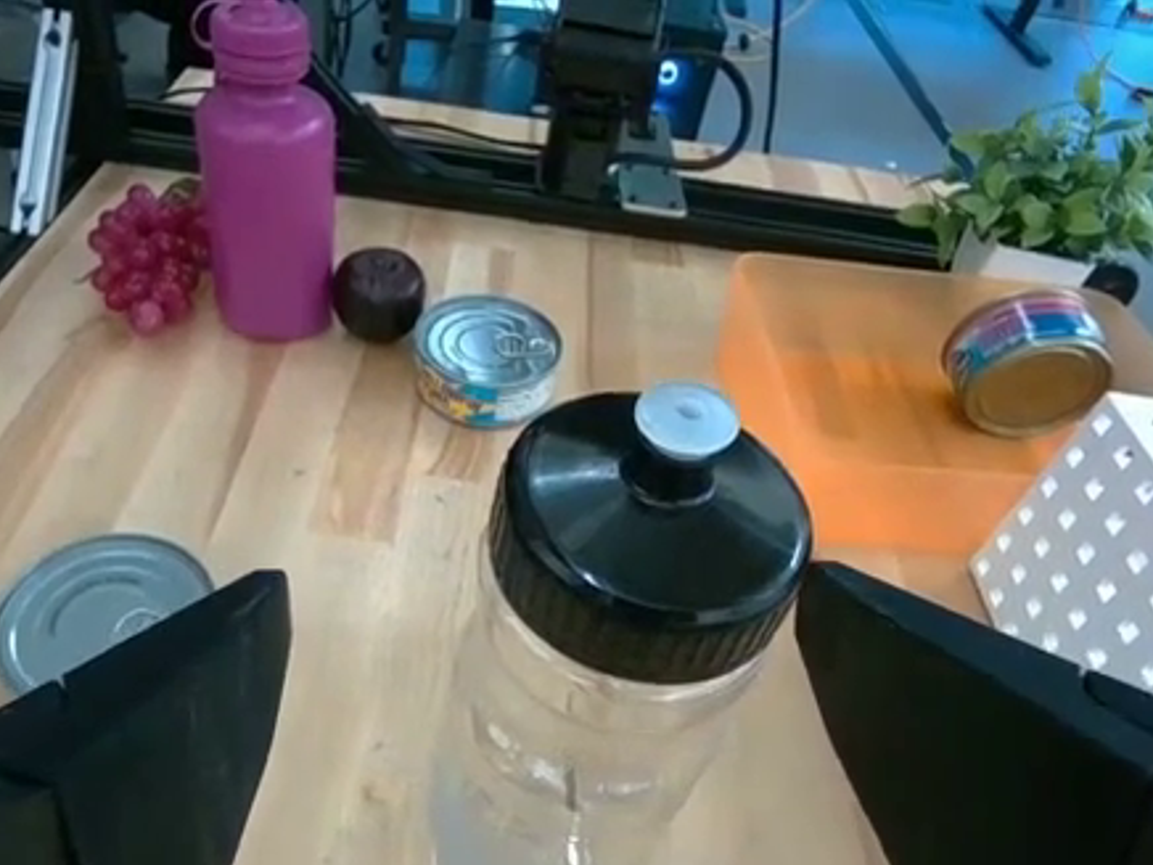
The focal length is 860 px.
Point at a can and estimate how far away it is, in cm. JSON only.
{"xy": [1030, 363], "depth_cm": 49.3}
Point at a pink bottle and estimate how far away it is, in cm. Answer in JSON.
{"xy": [263, 183], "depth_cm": 45.0}
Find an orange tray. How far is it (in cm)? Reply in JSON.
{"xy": [858, 424], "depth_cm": 53.0}
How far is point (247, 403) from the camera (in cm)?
48.1
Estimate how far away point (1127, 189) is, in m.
0.518
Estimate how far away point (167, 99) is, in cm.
70.1
